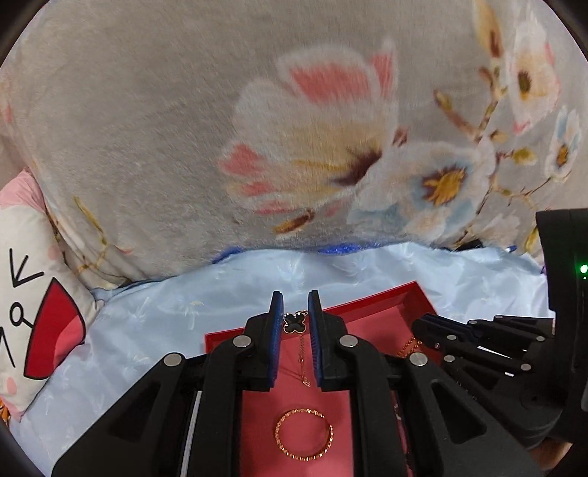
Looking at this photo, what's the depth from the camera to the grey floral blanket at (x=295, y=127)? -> 18 centimetres
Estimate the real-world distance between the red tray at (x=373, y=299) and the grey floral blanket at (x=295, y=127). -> 19 centimetres
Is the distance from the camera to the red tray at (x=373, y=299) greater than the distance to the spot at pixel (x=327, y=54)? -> yes
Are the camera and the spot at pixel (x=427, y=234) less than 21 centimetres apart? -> no
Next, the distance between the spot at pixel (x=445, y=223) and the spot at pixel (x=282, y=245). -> 24 centimetres
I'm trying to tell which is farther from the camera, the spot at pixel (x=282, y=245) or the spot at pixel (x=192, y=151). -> the spot at pixel (x=282, y=245)
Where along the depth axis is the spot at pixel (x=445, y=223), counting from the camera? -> 29 centimetres
